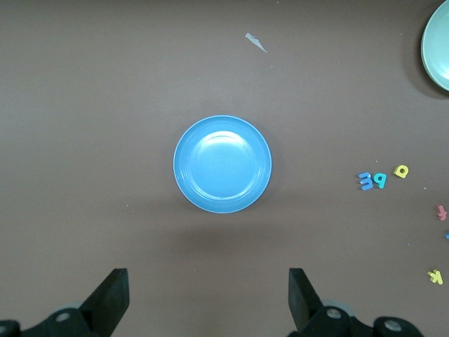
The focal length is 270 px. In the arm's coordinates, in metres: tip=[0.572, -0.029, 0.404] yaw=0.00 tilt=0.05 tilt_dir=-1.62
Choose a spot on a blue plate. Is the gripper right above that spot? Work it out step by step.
Blue plate: at (221, 164)
Spot straight below the gripper: (222, 175)
Gap right in the picture ≈ -0.002 m
Gap up in the picture ≈ 0.021 m
Picture right, in the arm's axes = (cos(yaw), sin(yaw)) = (cos(0.00), sin(0.00)) = (1.000, 0.000)
Picture up, in the arm's axes = (-sin(yaw), cos(yaw)) = (0.000, 1.000)
Move = gap right × picture right + gap up × picture up = -0.002 × (1.000, 0.000) + 0.021 × (0.000, 1.000) = (-0.002, 0.021) m
Goal = tip + move = (0.572, -0.029) + (-0.002, 0.021) = (0.570, -0.008) m
Length of the move = √((-0.002)² + 0.021²) = 0.021 m
Lined up (within 0.02 m)? 0.021 ≥ 0.02, so no
